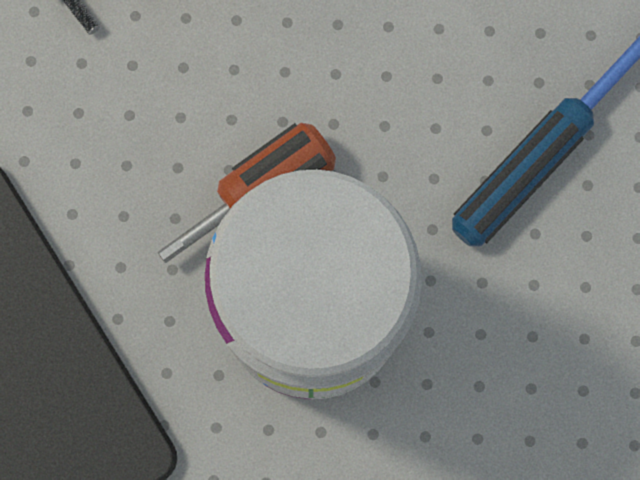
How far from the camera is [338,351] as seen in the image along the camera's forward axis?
51.3 cm

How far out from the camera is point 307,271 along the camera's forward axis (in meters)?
0.517

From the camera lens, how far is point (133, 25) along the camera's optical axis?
0.668m

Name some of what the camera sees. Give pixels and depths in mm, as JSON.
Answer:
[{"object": "screwdriver", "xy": [534, 159], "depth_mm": 645}]

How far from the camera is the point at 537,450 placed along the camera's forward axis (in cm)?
64.7

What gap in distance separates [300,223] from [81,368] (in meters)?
0.160

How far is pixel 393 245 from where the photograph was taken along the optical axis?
51.8 cm

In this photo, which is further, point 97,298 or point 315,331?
point 97,298

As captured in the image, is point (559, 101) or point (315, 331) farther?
point (559, 101)

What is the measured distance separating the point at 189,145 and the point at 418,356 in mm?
123

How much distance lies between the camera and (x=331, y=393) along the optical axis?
0.604 meters

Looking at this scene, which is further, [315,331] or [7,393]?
[7,393]

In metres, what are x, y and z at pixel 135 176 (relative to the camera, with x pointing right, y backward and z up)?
(-0.073, -0.660, 0.025)

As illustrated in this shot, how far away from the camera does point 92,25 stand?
661 mm

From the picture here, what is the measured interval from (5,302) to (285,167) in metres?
0.121

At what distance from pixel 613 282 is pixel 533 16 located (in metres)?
0.112

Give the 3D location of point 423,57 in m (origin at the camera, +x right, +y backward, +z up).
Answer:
(0.041, -0.667, 0.073)

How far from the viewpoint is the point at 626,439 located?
64.8 centimetres
